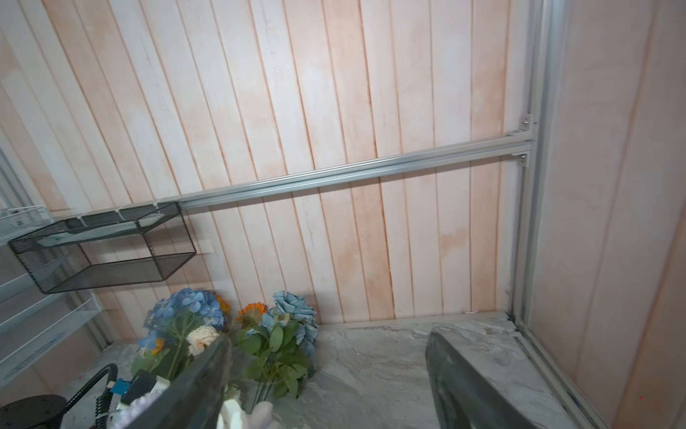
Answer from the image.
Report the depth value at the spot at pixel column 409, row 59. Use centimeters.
That's 45 centimeters.
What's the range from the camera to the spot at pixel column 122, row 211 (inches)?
Estimated at 23 inches.
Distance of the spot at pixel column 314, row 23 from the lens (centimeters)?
Depth: 46 centimeters.
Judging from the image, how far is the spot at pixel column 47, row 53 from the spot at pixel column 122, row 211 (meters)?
Roughly 0.35 meters.
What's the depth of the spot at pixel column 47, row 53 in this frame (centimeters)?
The spot at pixel column 47, row 53 sits about 52 centimeters away.
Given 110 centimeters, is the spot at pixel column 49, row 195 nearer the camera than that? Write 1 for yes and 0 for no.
1
